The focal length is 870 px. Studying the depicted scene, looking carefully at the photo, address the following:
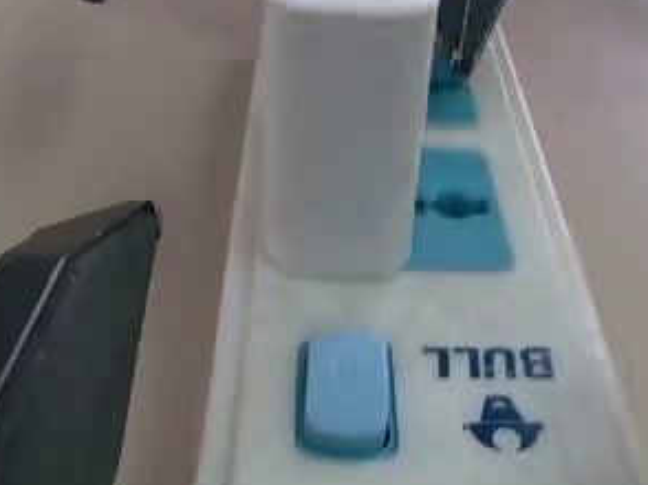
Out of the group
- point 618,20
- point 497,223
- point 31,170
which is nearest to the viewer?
point 497,223

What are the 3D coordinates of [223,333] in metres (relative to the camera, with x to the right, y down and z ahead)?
(-0.014, 0.013, 0.128)

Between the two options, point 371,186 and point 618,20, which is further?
point 618,20

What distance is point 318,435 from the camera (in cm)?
11.0

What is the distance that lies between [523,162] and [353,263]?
4.7 centimetres

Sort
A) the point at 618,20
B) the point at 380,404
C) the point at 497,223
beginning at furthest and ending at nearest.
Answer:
the point at 618,20, the point at 497,223, the point at 380,404

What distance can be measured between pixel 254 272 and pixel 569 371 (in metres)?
0.049

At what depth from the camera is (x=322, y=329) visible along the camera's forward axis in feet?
0.415

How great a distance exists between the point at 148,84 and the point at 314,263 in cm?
11.8

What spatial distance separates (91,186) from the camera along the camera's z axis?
0.198 meters

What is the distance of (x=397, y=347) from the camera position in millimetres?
124

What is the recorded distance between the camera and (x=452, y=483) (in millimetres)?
108

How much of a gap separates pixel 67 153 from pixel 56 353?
0.472 ft

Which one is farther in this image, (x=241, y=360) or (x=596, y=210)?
(x=596, y=210)

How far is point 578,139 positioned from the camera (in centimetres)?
23.0

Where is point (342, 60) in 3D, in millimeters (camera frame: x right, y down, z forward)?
(2, -24, 111)

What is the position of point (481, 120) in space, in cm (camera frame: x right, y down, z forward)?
(3.1, -2.4, 16.9)

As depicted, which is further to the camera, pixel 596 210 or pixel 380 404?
pixel 596 210

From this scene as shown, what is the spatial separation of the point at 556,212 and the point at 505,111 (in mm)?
30

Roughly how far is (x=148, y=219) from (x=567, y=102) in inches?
6.81

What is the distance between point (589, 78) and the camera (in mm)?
256

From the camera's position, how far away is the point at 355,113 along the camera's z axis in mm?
116

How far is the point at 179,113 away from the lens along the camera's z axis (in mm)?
223
